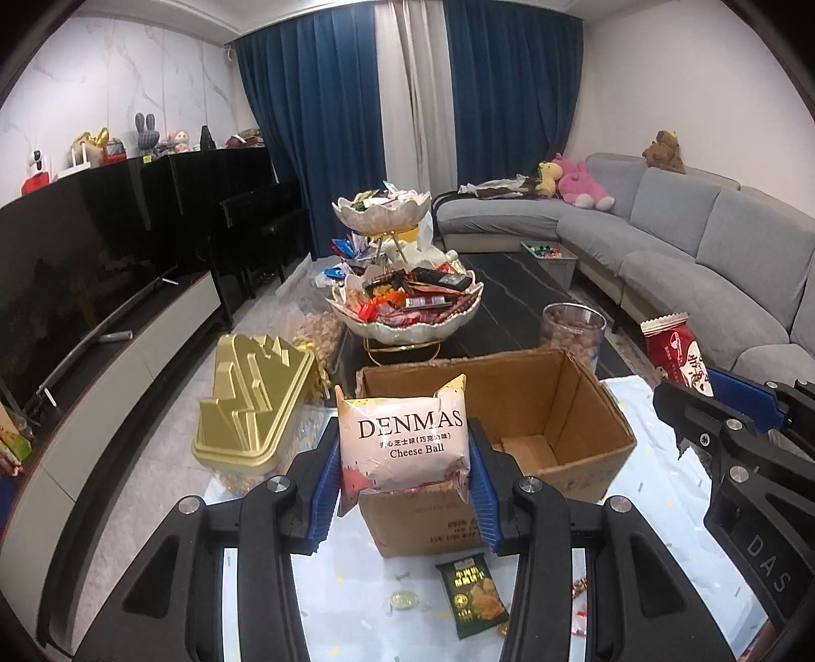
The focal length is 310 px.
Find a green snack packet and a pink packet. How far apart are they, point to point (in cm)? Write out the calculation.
Green snack packet: at (477, 605), depth ≈ 21.9 cm
Pink packet: at (395, 442), depth ≈ 9.7 cm
Difference across the image ≈ 23.2 cm
Depth difference = 21.9 − 9.7 = 12.2 cm
Distance = √(difference across the image² + depth difference²) = √(23.2² + 12.2²) = 26.2 cm
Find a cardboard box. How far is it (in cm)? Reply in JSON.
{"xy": [541, 408], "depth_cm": 36.0}
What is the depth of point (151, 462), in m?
0.852
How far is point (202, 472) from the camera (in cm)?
83.9
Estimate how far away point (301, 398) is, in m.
0.379
